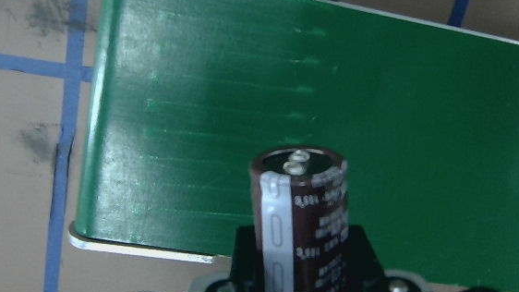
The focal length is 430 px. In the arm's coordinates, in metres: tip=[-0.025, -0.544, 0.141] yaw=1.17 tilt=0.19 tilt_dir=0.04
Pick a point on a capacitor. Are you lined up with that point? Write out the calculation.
Capacitor: pixel (301, 218)
Going straight down, the gripper lands at: (297, 252)
Error right in the image ≈ -0.004 m
Error up in the image ≈ 0.029 m
Image right, in the arm's axes = (cos(yaw), sin(yaw)) = (cos(1.17), sin(1.17)) = (0.390, 0.921)
Image up, in the arm's axes = (-sin(yaw), cos(yaw)) = (-0.921, 0.390)
Move = error right × image right + error up × image up = -0.004 × (0.390, 0.921) + 0.029 × (-0.921, 0.390) = (-0.028, 0.008) m
New position = tip + move = (-0.025, -0.544) + (-0.028, 0.008) = (-0.053, -0.536) m
Distance to move = √((-0.028)² + 0.008²) = 0.029 m
Lined up (within 0.02 m)? 0.029 ≥ 0.02, so no
